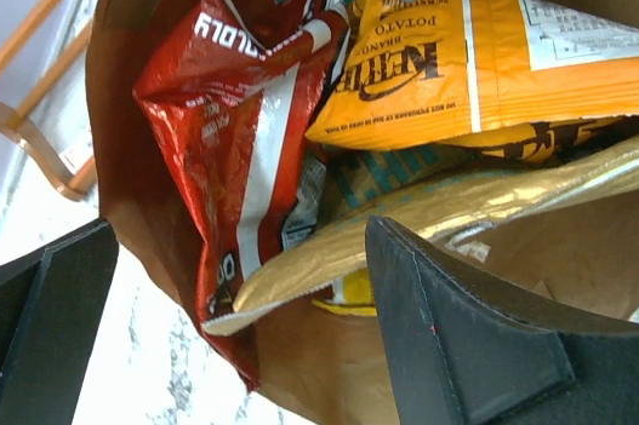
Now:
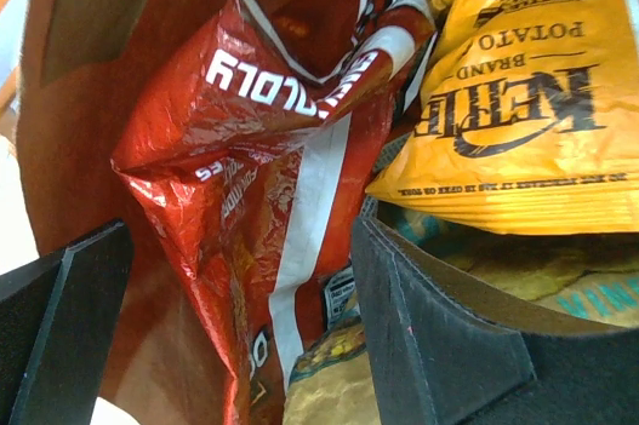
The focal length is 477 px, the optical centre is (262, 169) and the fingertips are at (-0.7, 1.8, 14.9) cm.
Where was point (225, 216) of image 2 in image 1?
[204, 135]
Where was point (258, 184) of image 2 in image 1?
[229, 129]
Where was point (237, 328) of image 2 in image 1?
[209, 218]
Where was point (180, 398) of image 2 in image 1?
[171, 268]
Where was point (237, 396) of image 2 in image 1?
[207, 261]
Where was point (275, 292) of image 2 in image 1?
[241, 222]
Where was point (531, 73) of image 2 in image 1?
[404, 46]
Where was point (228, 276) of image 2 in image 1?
[203, 178]
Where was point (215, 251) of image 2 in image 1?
[197, 159]
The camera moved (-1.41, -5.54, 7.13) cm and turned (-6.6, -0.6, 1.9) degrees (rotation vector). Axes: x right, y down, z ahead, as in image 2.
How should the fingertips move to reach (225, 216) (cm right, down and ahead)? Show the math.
Match in image 1: (204, 135)
Lens distortion: small
Corrected for the turn = (204, 135) rotated by (6.6, 0.6, -1.9) degrees = (206, 81)
Shift in y = 81 - 216 = -135 px
Pixels from centre = 81 - 169 = -88 px
Depth = (focal length * move down - pixels from centre * move ahead) / shift = (477 * (-5.54) - (-88) * 7.13) / (-135) = (-2642.58 - (-627.44)) / (-135) = -2015.14 / (-135) = 14.9 cm
Right of the camera = (x - centre x) * depth / focal length = (225 - 262) * 14.9 / 477 = -1.2 cm
Down from the camera = (y - centre y) * depth / focal length = (216 - 169) * 14.9 / 477 = 1.5 cm
Offset = (right, down, depth) - fingertips = (-1.2, 1.5, 14.9) - (-0.7, 1.8, 14.9) = (-0.5, -0.3, 0.0) cm
Between the fingers? yes
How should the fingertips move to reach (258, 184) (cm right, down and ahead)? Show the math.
Match in image 1: (229, 129)
Lens distortion: small
Corrected for the turn = (229, 129) rotated by (6.6, 0.6, -1.9) degrees = (231, 74)
Shift in y = 74 - 184 = -110 px
Pixels from centre = 74 - 169 = -95 px
Depth = (focal length * move down - pixels from centre * move ahead) / shift = (477 * (-5.54) - (-95) * 7.13) / (-110) = (-2642.58 - (-677.35)) / (-110) = -1965.23 / (-110) = 17.9 cm
Right of the camera = (x - centre x) * depth / focal length = (258 - 262) * 17.9 / 477 = -0.2 cm
Down from the camera = (y - centre y) * depth / focal length = (184 - 169) * 17.9 / 477 = 0.6 cm
Offset = (right, down, depth) - fingertips = (-0.2, 0.6, 17.9) - (-0.7, 1.8, 14.9) = (0.5, -1.2, 3.0) cm
Between the fingers? no
